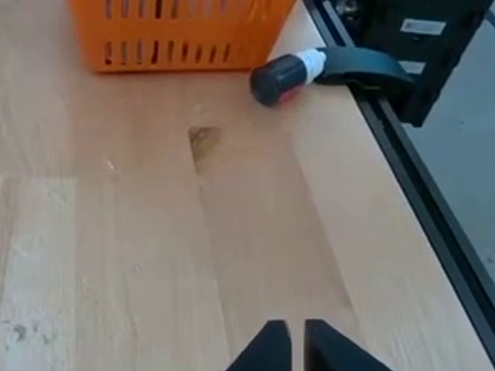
Query: Which side of the fingers is the orange bin at [181, 14] on, and how far over?
Result: 0.039 m left
Query: How far away from the fingertips is the small dark-capped bottle at [285, 75]?
Result: 0.165 m
Query: How far past the fingertips, in the pointing direction, is the orange bin at [181, 14]?
Result: 0.141 m
Query: Up or down, and how much, to bring the fingers in line with the orange bin at [181, 14] in the wrist camera picture?
Result: 0.079 m up
